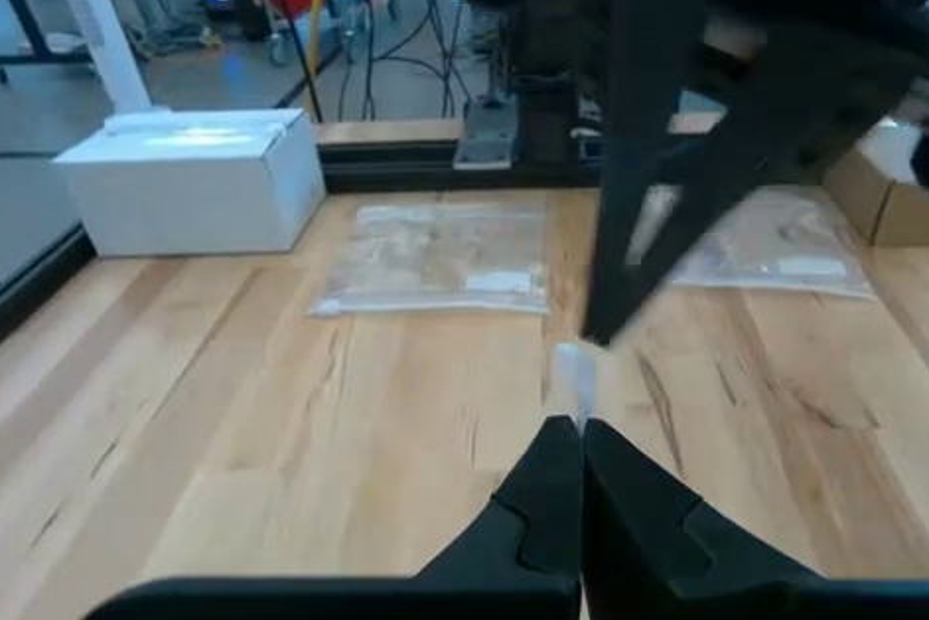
Query: How broad is the white box? (in centimeters) Just the number.
Result: 11.3
Query: Report the depth value at the white box. (in centimeters) Just the number.
Result: 45.8
